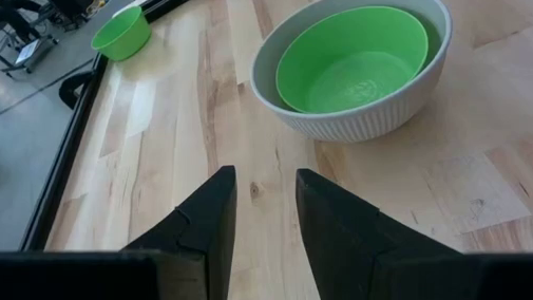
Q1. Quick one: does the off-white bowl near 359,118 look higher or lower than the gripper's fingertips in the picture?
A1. In the picture, the off-white bowl near 359,118 appears higher than the gripper's fingertips.

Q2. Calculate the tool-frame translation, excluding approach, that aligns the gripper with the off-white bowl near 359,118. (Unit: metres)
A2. You'd move 0.075 m right and 0.022 m down.

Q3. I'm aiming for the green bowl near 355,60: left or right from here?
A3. Going by the photo, right.

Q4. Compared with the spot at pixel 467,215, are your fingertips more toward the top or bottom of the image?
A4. The fingertips are nearer the top of the image than the spot at pixel 467,215.

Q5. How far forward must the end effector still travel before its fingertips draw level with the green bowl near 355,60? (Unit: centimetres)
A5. Approx. 22.7 cm.

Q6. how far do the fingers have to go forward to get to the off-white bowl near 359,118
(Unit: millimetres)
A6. Approx. 126 mm.

